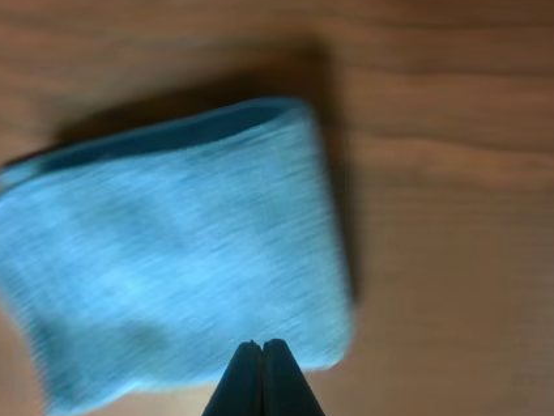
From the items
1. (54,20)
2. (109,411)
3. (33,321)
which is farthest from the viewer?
(109,411)

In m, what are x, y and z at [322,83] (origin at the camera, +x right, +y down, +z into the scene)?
(0.018, -0.050, 0.172)

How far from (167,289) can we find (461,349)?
155 mm

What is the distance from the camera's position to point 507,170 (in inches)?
7.26

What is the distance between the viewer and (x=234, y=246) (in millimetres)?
171

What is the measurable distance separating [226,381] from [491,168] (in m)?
0.16

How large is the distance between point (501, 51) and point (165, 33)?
0.426 feet

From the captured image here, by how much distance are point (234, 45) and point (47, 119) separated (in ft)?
0.29

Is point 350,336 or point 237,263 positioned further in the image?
point 350,336

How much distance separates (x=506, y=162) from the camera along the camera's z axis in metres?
0.18

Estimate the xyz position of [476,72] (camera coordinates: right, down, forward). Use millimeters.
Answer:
(77, -53, 169)

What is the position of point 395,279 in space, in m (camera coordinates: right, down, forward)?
(0.057, 0.035, 0.208)

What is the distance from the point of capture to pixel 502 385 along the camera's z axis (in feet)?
0.76

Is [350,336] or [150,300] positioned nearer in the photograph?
[150,300]

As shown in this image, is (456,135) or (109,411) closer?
(456,135)

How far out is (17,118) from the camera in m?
0.18

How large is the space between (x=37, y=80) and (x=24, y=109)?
15mm

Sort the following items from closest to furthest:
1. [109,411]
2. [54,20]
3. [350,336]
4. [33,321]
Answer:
1. [54,20]
2. [33,321]
3. [350,336]
4. [109,411]

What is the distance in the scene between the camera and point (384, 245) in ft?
0.66

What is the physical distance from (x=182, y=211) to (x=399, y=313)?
0.400 ft

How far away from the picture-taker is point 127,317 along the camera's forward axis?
18.9 cm

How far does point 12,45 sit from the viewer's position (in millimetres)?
169

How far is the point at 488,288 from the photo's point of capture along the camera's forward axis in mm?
208
